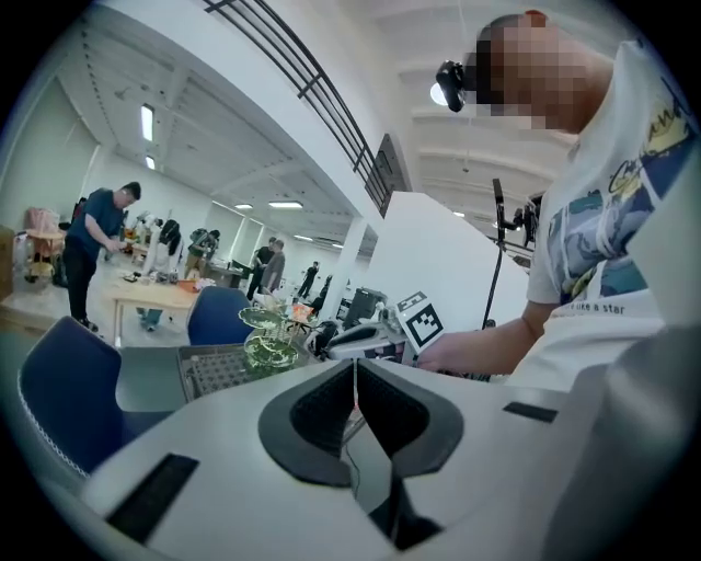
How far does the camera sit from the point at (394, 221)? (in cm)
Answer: About 384.3 cm.
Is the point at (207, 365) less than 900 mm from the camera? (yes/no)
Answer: Yes
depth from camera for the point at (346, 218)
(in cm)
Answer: 393.9 cm, roughly.
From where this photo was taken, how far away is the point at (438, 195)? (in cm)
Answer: That's 626.8 cm.
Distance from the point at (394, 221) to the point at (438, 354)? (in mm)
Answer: Just about 3990 mm.
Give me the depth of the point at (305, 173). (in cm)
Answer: Looks like 257.4 cm.
